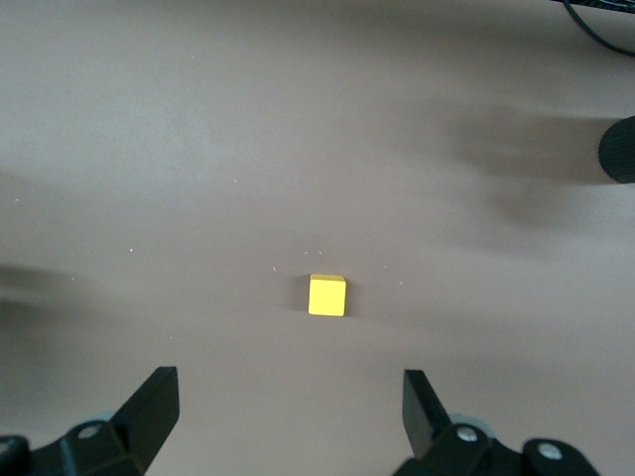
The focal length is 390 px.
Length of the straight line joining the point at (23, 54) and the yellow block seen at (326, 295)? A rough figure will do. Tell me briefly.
They're about 572 mm apart.

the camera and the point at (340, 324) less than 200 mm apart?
no

